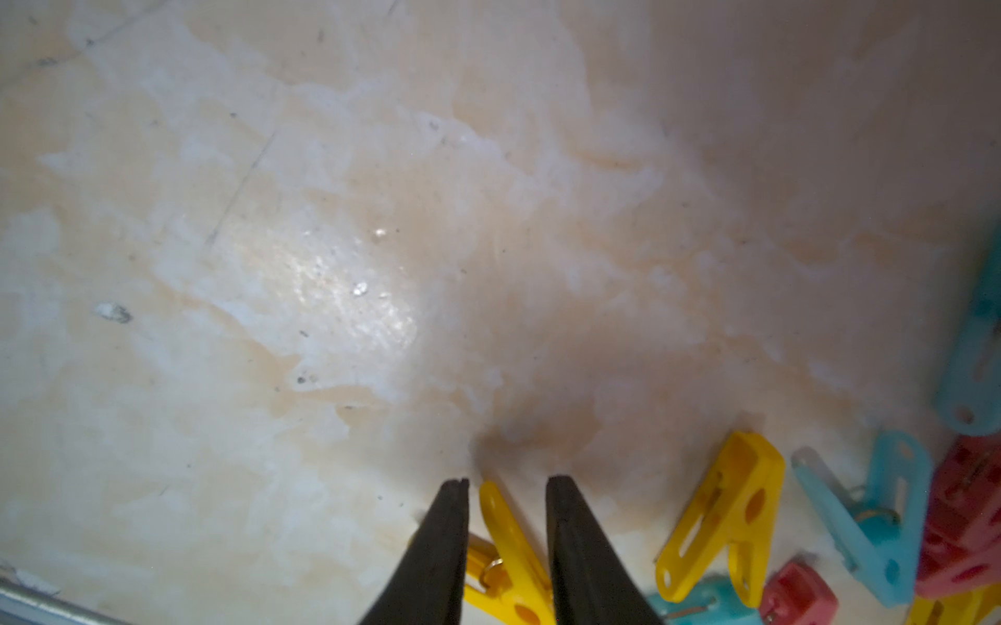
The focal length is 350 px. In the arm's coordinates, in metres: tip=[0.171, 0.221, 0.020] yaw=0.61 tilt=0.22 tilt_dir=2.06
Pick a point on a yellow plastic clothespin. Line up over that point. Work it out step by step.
Yellow plastic clothespin: at (731, 511)
Going straight down, the gripper lands at: (517, 476)
Error right in the picture ≈ 0.060 m
Error up in the picture ≈ -0.003 m
Picture right, in the arm's axes = (cos(yaw), sin(yaw)) = (cos(0.61), sin(0.61)) = (0.820, 0.573)
Picture up, in the arm's axes = (-sin(yaw), cos(yaw)) = (-0.573, 0.820)
Move = error right · picture right + error up · picture up = 0.060 · (0.820, 0.573) + (-0.003) · (-0.573, 0.820) = (0.051, 0.032) m
Goal = tip + move = (0.171, 0.221) + (0.051, 0.032) = (0.222, 0.253) m
Length of the move = √(0.051² + 0.032²) = 0.060 m
Lined up before moving (within 0.02 m)? 0.060 ≥ 0.02, so no
